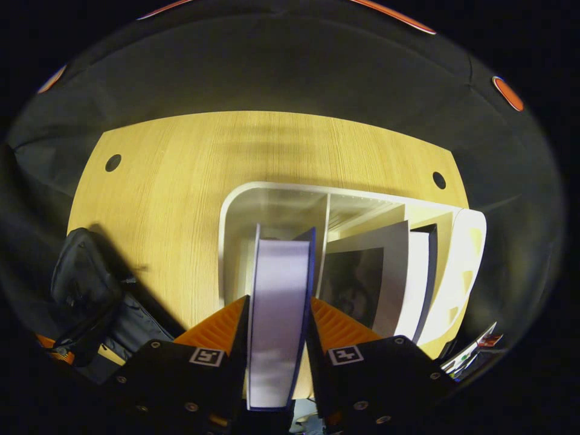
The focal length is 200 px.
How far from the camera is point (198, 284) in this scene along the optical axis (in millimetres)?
295

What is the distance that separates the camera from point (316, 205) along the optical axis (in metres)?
0.192

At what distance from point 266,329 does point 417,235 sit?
0.402 feet

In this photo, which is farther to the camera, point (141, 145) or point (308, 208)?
point (141, 145)

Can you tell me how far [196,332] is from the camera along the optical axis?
82mm

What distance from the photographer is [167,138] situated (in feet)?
1.181

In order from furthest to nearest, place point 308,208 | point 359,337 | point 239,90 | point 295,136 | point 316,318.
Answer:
point 295,136, point 239,90, point 308,208, point 316,318, point 359,337

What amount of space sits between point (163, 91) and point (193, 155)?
7.49 inches

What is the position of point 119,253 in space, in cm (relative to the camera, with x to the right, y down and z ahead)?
(-35.3, 8.3, 28.5)

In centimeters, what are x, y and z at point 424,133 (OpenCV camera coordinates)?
(36.9, -25.5, 38.8)

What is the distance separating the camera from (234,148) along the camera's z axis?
0.365m

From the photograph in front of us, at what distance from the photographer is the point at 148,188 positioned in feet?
1.076

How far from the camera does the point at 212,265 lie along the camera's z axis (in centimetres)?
30.6

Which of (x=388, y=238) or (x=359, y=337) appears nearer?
(x=359, y=337)

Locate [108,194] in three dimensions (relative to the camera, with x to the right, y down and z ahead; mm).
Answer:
(-433, -70, 315)

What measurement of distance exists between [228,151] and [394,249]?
1.173 ft

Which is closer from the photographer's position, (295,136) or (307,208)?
(307,208)

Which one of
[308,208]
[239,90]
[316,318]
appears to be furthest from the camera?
[239,90]

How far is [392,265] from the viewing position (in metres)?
0.118

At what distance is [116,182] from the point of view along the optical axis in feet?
1.062

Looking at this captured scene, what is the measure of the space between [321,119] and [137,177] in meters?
0.448

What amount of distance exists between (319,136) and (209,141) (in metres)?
0.238

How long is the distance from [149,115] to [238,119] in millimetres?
251
